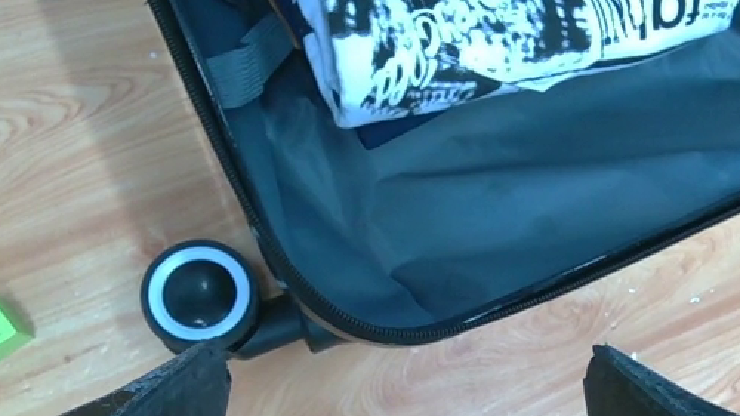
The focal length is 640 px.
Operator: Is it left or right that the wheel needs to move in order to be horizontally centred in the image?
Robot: Right.
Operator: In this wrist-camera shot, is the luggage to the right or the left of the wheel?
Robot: Right.
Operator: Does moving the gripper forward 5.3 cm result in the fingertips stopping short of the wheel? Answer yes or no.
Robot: Yes.
